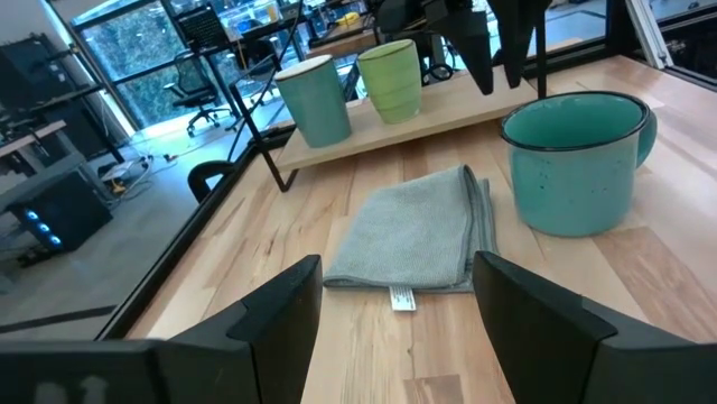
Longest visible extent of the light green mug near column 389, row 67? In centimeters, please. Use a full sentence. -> Lengthwise, the light green mug near column 389, row 67 comes in at around 12.1 cm.
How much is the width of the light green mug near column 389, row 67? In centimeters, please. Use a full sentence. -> The light green mug near column 389, row 67 measures 7.9 cm across.
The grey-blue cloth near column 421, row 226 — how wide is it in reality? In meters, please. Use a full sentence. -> The width across the grey-blue cloth near column 421, row 226 works out to 0.152 m.
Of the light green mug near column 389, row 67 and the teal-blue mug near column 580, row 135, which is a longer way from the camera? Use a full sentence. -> Out of the light green mug near column 389, row 67 and the teal-blue mug near column 580, row 135, the one further from the camera is the light green mug.
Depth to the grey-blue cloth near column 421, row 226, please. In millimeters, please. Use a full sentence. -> The camera sees the grey-blue cloth near column 421, row 226 at a depth of 380 mm.
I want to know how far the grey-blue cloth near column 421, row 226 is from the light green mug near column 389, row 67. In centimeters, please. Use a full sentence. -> The actual distance between the grey-blue cloth near column 421, row 226 and the light green mug near column 389, row 67 is close to 25.3 cm.
